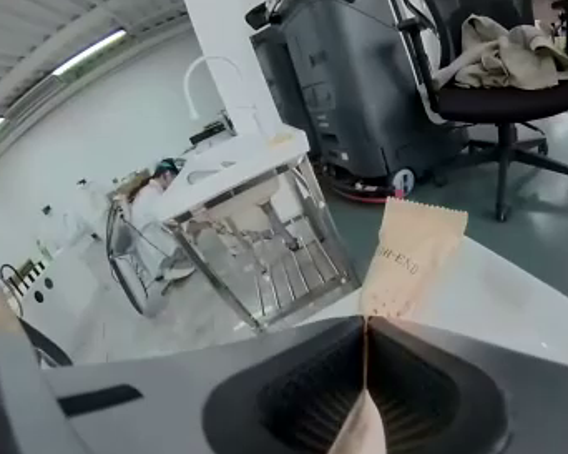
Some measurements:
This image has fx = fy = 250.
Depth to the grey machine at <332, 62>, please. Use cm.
87.7
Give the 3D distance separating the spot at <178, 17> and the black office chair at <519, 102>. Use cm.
487.2
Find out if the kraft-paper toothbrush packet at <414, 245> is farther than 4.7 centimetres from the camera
yes
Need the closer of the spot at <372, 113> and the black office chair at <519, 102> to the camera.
black office chair at <519, 102>
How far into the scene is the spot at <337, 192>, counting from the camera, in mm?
1375
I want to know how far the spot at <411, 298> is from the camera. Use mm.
113
